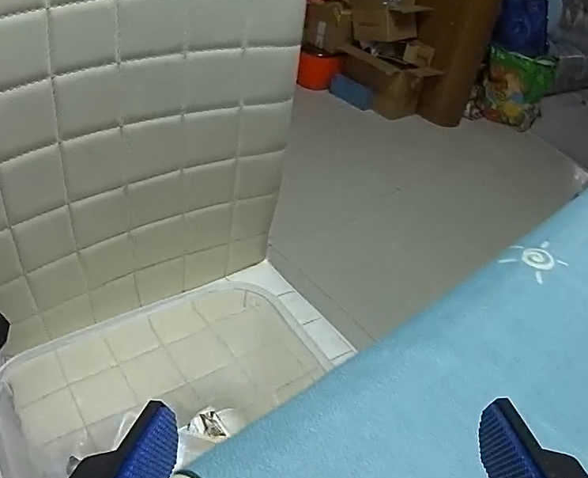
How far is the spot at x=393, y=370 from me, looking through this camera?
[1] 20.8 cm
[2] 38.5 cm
1
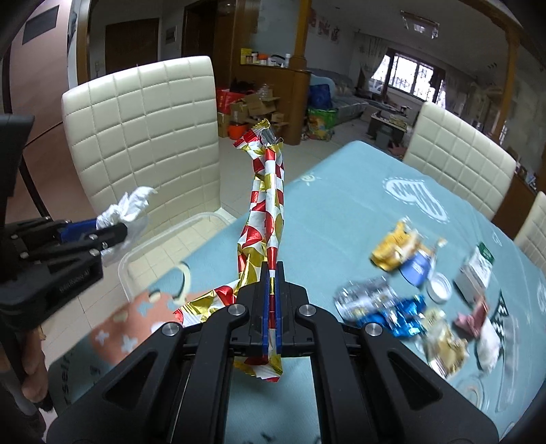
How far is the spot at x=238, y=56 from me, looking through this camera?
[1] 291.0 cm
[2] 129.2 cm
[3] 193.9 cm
3
